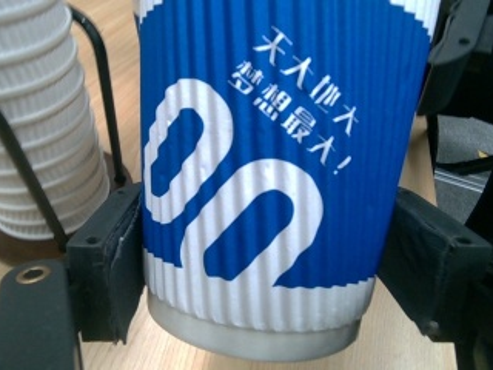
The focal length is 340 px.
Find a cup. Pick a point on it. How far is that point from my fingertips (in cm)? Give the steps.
Where the fingertips would meet: at (252, 207), depth ≈ 11.4 cm
Cup: at (281, 80), depth ≈ 5.6 cm
Forward = object depth - fingertip depth = 5.6 - 11.4 = -5.8 cm
Right of the fingertips ≈ 0.0 cm
Down from the fingertips ≈ -2.5 cm
Total distance = √(forward² + right² + down²) = √((-5.8)² + 0.0² + (-2.5)²) = 6.3 cm
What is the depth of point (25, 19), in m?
0.131
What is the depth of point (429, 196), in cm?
29.0
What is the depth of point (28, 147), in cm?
16.0
